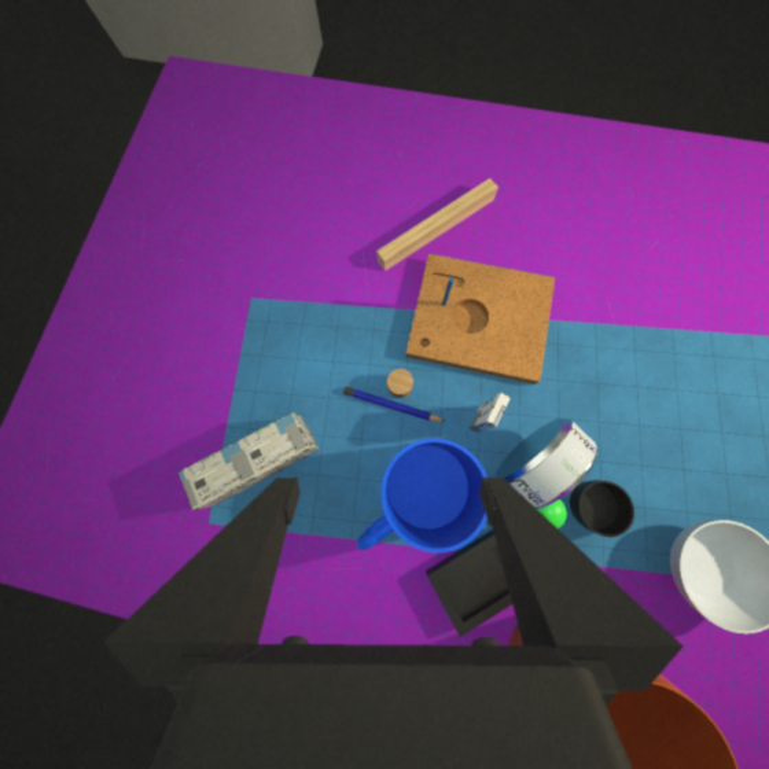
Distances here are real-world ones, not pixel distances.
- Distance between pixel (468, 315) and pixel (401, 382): 111 mm
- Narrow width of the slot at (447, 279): 12 mm
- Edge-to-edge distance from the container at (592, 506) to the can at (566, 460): 29 mm
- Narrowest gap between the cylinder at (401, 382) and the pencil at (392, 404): 5 mm
